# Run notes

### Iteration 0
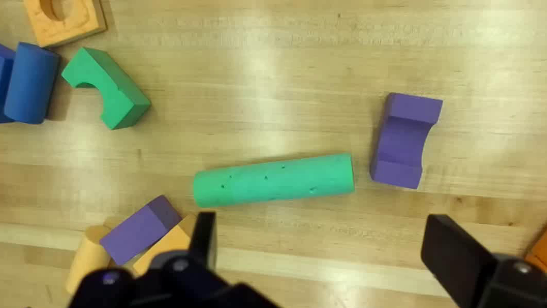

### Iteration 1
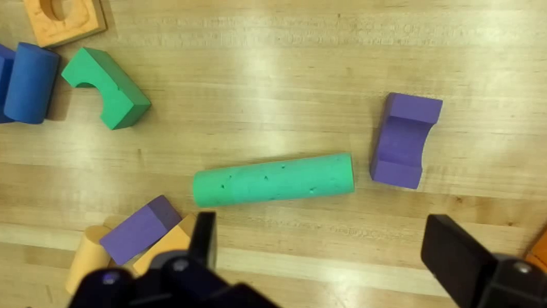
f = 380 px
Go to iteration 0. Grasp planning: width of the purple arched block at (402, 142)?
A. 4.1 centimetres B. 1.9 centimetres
A.
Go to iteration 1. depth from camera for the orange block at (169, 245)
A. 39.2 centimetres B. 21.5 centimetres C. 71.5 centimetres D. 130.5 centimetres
A.
